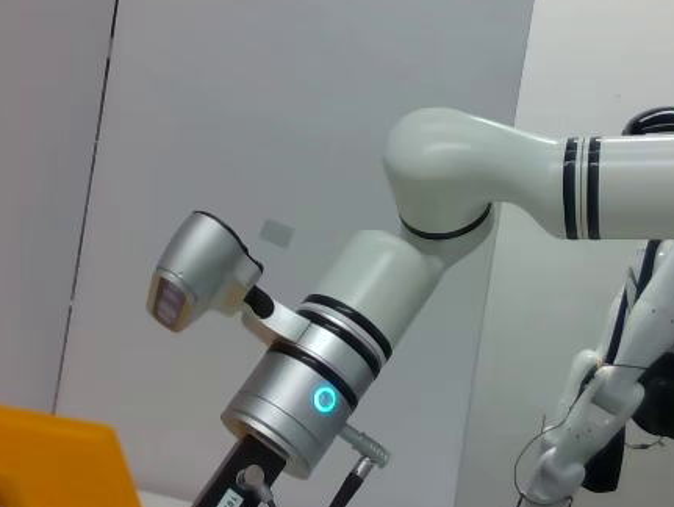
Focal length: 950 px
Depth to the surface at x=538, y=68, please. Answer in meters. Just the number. 2.52
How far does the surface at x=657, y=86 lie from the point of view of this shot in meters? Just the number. 2.47
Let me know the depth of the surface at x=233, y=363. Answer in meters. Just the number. 0.93
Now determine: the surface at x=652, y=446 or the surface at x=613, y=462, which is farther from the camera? surface at x=652, y=446
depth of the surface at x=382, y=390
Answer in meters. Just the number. 0.91
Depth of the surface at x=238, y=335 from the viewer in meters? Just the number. 0.93
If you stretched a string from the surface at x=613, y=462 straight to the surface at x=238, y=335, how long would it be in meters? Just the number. 1.40
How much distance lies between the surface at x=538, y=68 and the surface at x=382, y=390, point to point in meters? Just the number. 1.79
